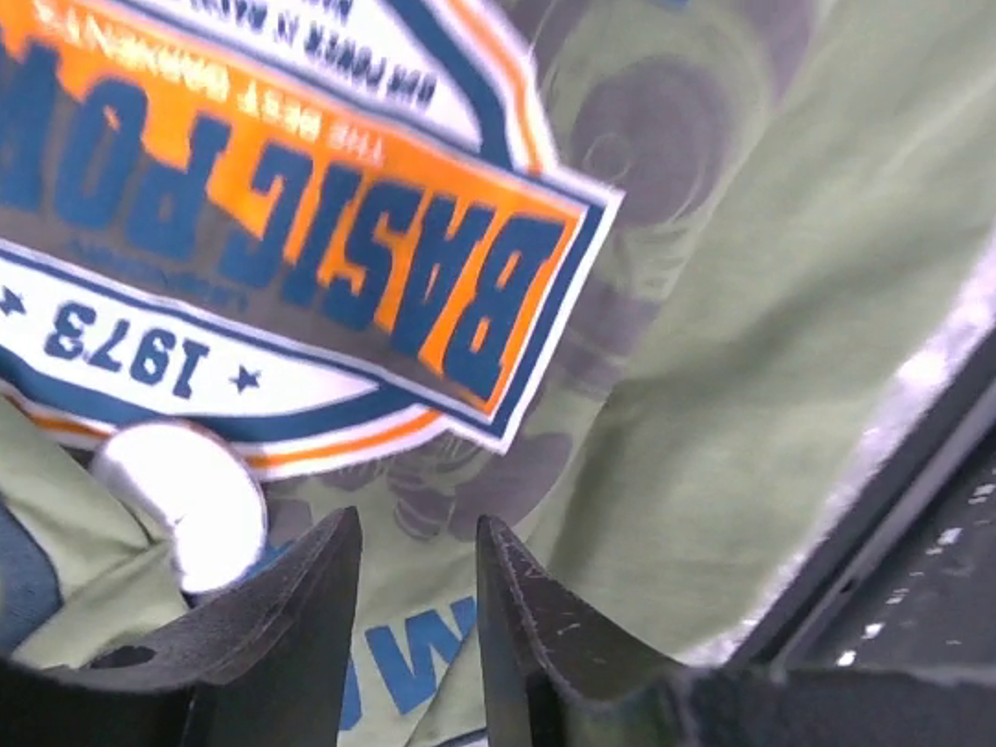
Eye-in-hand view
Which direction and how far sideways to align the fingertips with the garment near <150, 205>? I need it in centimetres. About 5.5 cm left, I think.
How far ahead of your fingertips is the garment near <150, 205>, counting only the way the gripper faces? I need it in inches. 1.9 in from the fingertips.
